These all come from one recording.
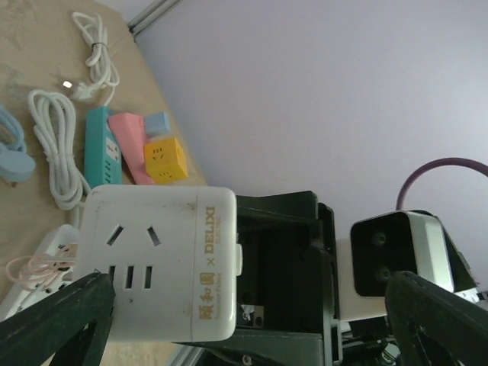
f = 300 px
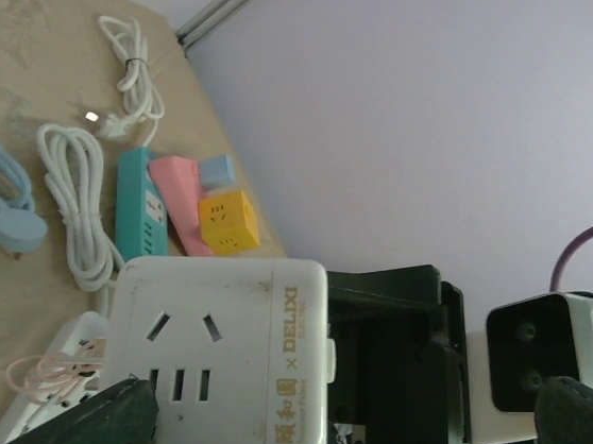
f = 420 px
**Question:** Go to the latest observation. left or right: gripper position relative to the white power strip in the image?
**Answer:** right

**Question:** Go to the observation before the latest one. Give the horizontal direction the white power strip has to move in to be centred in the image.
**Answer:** right

